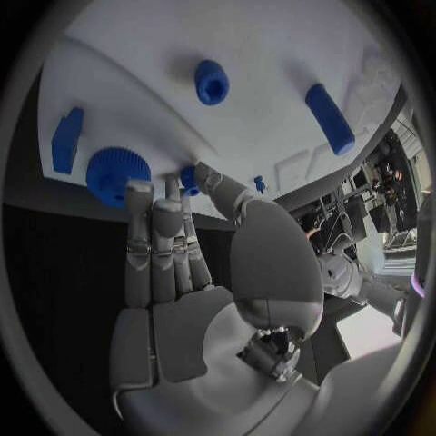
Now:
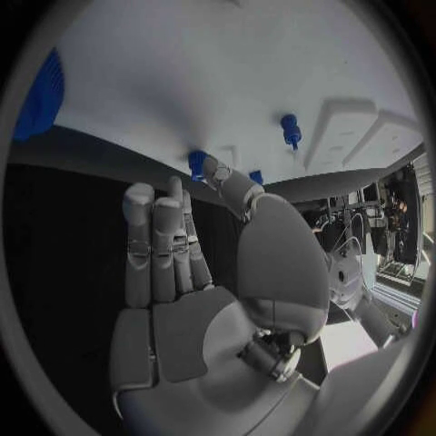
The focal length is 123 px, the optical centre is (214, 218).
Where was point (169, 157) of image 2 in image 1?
[192, 208]
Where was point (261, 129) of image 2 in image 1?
[244, 185]
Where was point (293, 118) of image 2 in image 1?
[260, 177]
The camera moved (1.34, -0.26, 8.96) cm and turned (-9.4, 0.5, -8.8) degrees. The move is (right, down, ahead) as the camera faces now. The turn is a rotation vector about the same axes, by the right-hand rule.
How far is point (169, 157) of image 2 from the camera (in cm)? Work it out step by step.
In image 1: (192, 208)
Lens distortion: too large to triangulate
Depth by eye: about 12.1 cm
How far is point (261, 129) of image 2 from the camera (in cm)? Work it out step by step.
In image 1: (244, 185)
Lens distortion: too large to triangulate
Depth by eye: about 9.2 cm
